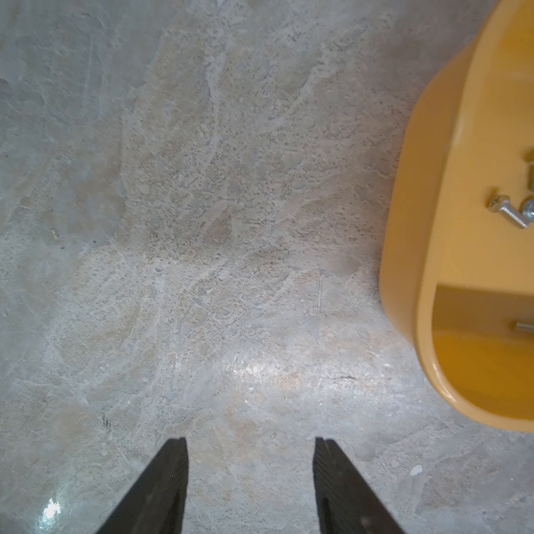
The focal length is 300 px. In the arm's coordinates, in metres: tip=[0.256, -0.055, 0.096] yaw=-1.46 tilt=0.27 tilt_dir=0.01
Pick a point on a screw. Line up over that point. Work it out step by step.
Screw: pixel (499, 204)
Going straight down, the gripper lands at: (248, 339)
Error right in the picture ~ 0.134 m
Error up in the picture ~ 0.074 m
Picture right, in the arm's axes = (cos(yaw), sin(yaw)) = (cos(-1.46), sin(-1.46)) = (0.111, -0.994)
Picture up, in the arm's axes = (-sin(yaw), cos(yaw)) = (0.994, 0.111)
Move = error right * picture right + error up * picture up = 0.134 * (0.111, -0.994) + 0.074 * (0.994, 0.111) = (0.088, -0.125) m
Goal = tip + move = (0.256, -0.055) + (0.088, -0.125) = (0.344, -0.180) m
Length of the move = sqrt(0.088**2 + (-0.125)**2) = 0.153 m
Already lined up (within 0.02 m)? 0.153 >= 0.02, so no
